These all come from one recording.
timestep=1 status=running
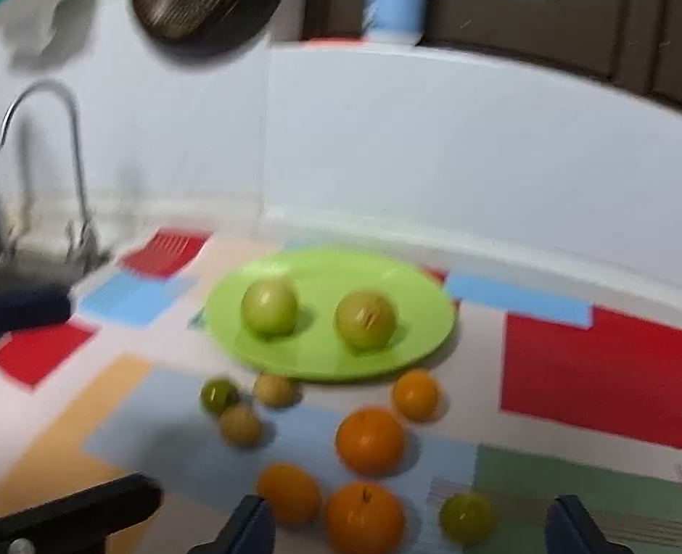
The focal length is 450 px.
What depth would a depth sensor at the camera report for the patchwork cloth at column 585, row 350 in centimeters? Around 37.1 cm.
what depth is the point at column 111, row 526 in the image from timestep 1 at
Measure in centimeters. Around 9.9 cm.
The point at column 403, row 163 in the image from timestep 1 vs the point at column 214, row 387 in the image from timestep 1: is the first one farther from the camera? Yes.
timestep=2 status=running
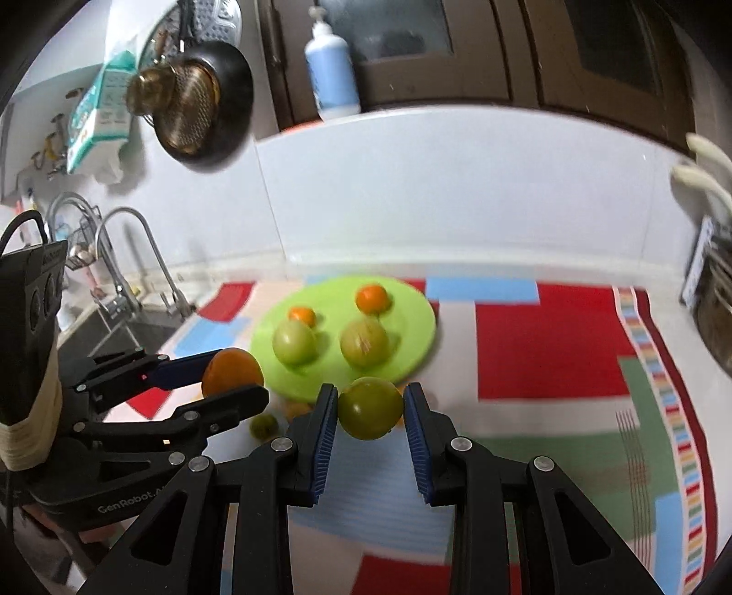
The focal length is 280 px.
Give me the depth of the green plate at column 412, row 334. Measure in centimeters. Around 30.5 cm.
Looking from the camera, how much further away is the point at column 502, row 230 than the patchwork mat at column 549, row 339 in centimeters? Around 6.6 cm.
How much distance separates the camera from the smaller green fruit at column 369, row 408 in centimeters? Around 11.6 cm.
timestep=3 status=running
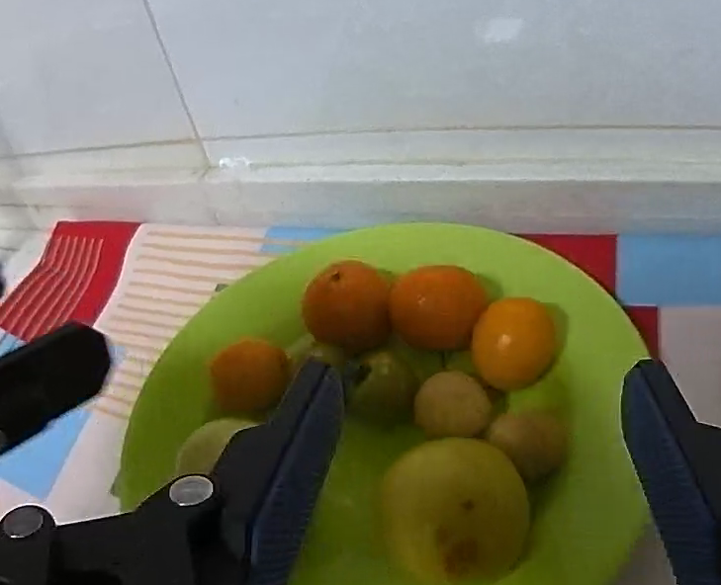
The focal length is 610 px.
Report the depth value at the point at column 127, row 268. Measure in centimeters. Around 37.1 cm.
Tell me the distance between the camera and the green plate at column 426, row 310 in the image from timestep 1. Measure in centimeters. Around 39.7 cm.
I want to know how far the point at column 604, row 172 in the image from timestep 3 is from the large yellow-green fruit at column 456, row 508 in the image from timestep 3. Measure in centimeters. Around 17.5 cm.
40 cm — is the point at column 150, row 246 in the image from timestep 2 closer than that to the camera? No.
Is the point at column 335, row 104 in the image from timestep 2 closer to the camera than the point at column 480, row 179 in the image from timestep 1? Yes.
